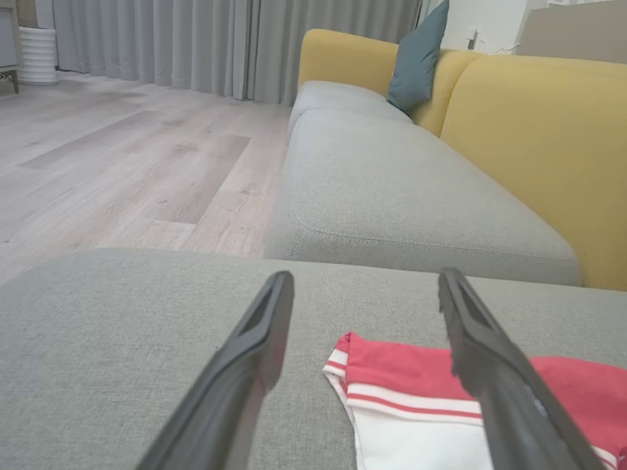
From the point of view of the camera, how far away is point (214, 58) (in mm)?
3408

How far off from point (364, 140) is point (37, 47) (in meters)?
2.782

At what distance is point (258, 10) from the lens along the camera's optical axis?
10.667 feet

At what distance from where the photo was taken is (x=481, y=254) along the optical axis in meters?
0.584

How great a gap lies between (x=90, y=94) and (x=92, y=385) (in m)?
3.095

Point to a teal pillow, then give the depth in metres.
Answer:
(417, 58), 1.709 metres

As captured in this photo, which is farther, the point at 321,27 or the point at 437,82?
the point at 321,27

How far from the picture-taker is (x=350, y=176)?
73.1 cm

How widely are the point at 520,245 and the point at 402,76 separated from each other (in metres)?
1.473

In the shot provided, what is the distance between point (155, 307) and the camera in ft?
1.063

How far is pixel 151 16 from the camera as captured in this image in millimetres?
3290

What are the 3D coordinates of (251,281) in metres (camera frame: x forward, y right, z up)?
(0.377, -0.060, -0.046)

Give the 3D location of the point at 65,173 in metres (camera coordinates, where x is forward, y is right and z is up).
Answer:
(1.484, -0.905, 0.224)

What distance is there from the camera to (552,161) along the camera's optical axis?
79.6 cm

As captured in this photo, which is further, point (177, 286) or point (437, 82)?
point (437, 82)

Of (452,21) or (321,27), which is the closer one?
(452,21)

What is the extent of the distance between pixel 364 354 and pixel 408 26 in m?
3.702

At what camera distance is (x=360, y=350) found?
0.814ft
